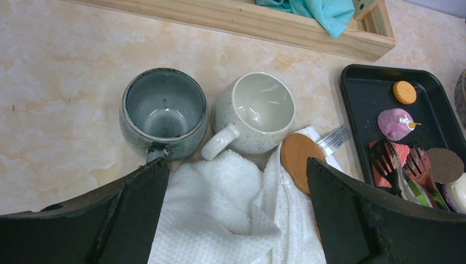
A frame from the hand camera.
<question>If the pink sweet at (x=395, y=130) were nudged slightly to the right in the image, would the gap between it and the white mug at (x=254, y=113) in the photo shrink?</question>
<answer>no</answer>
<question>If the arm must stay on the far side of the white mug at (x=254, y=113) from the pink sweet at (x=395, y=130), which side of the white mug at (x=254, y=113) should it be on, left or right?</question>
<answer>left</answer>
